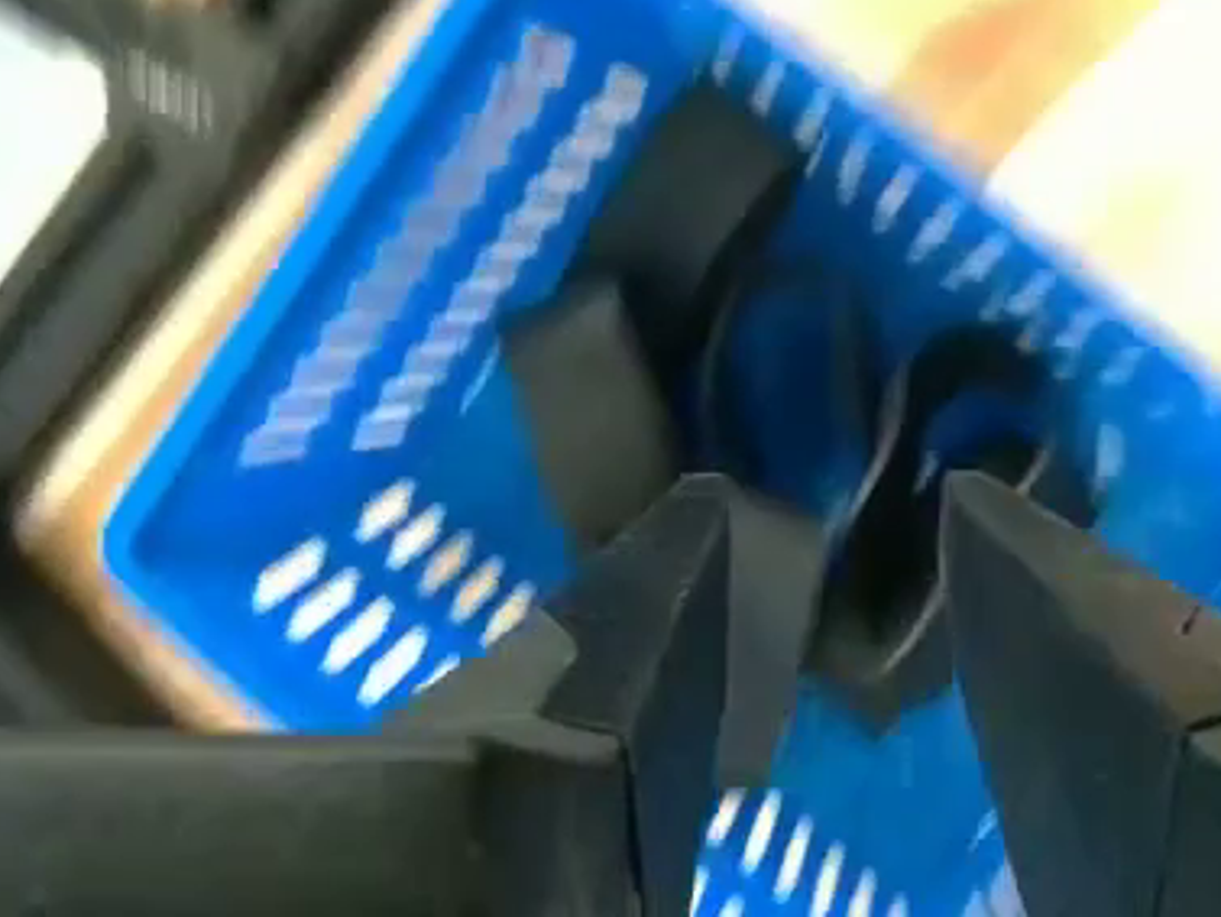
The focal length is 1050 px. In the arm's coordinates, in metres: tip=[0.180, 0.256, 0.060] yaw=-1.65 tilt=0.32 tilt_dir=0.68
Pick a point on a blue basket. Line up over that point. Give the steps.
Blue basket: at (338, 545)
Where the gripper would land: (893, 435)
Gap right in the picture ≈ -0.088 m
Gap up in the picture ≈ -0.020 m
Picture right, in the arm's axes = (cos(yaw), sin(yaw)) = (cos(-1.65), sin(-1.65)) = (-0.079, -0.997)
Picture up, in the arm's axes = (-sin(yaw), cos(yaw)) = (0.997, -0.079)
Move = gap right × picture right + gap up × picture up = -0.088 × (-0.079, -0.997) + (-0.020) × (0.997, -0.079) = (-0.013, 0.089) m
New position = tip + move = (0.180, 0.256) + (-0.013, 0.089) = (0.167, 0.345) m
Distance to move = √((-0.013)² + 0.089²) = 0.090 m
Lined up already (within 0.02 m)? 0.090 ≥ 0.02, so no
